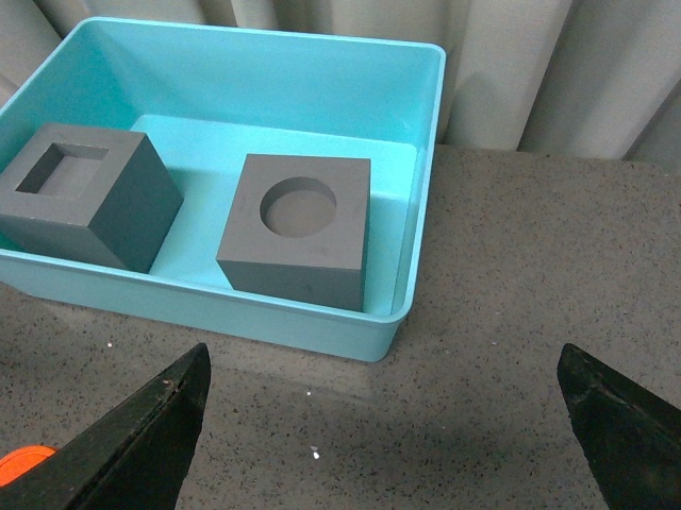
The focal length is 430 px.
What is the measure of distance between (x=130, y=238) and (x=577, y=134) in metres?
0.41

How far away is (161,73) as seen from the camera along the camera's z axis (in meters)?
0.40

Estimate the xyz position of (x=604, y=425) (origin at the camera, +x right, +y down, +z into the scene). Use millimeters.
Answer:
(53, 33, 84)

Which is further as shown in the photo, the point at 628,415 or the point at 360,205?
the point at 360,205

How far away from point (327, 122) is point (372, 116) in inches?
1.82

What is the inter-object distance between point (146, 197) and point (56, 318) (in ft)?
0.40

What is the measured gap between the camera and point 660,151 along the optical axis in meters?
0.41

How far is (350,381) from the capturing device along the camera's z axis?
29.9 centimetres

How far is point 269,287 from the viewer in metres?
0.28

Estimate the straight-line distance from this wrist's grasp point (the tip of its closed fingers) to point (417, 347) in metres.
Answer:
0.22

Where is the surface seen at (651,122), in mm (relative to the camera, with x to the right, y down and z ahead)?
(278, -123, 376)

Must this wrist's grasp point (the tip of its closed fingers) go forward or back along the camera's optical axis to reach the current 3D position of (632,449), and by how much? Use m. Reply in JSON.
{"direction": "back", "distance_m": 0.023}

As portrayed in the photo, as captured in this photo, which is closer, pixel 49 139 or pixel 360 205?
pixel 360 205

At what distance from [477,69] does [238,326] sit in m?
0.29

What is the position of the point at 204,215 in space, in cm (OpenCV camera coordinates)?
(-12.2, -4.0, 37.8)

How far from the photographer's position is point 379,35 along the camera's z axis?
353 millimetres

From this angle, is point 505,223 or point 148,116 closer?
point 505,223

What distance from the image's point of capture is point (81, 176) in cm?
31.7

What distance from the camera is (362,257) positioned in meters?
0.26

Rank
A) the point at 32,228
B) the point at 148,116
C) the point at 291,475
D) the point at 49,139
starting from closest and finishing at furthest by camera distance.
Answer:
the point at 291,475 → the point at 32,228 → the point at 49,139 → the point at 148,116

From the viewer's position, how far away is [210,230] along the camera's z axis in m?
0.37

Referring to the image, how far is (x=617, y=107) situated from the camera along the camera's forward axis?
364mm

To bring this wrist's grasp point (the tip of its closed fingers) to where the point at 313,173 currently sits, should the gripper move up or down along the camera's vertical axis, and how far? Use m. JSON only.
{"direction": "up", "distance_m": 0.082}

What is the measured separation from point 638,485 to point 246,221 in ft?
0.78

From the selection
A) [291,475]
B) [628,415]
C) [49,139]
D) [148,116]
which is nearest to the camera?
[628,415]

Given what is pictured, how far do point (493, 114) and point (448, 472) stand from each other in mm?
300

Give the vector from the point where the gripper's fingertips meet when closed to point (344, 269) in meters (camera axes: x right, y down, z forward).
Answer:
(-0.006, -0.017, 0.153)
